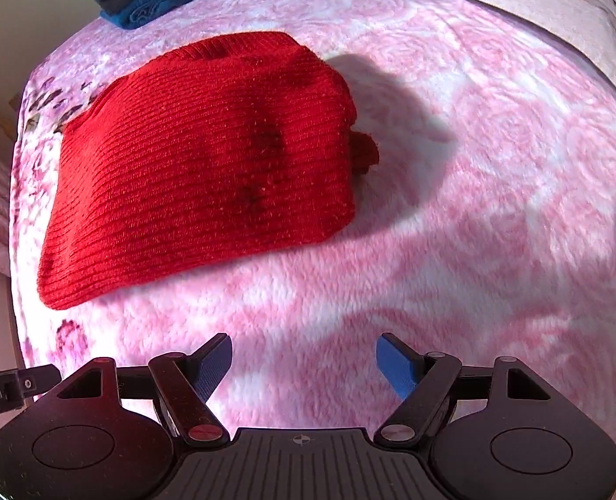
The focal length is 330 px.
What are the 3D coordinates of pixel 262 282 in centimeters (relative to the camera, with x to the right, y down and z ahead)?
(-3.1, 2.2, 22.1)

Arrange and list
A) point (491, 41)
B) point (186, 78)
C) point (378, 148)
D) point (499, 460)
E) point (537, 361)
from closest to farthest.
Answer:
point (499, 460)
point (537, 361)
point (186, 78)
point (378, 148)
point (491, 41)

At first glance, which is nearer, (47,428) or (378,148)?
(47,428)

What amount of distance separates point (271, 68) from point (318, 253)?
14.0cm

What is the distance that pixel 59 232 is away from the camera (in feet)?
0.682

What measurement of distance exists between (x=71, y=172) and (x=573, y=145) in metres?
0.488

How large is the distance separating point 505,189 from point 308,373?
0.704ft

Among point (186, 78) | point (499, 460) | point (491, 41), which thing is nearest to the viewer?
point (499, 460)

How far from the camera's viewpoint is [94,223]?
181mm

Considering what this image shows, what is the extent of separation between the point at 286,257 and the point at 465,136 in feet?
0.652

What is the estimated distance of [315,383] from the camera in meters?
0.190

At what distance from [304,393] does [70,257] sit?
0.617 feet

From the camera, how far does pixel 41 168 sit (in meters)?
0.330

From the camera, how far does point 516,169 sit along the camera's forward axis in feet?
0.808

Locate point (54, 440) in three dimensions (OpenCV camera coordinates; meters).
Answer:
(-0.051, 0.038, 0.043)

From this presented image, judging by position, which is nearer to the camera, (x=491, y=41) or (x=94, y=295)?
(x=94, y=295)

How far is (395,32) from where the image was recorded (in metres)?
0.355

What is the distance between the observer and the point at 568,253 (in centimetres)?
20.5

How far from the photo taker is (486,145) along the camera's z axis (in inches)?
10.27

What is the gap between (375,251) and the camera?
223 millimetres

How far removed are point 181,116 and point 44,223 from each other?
0.242 m

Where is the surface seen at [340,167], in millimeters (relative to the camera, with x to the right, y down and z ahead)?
(20, -50, 197)

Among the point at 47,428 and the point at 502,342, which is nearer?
the point at 47,428
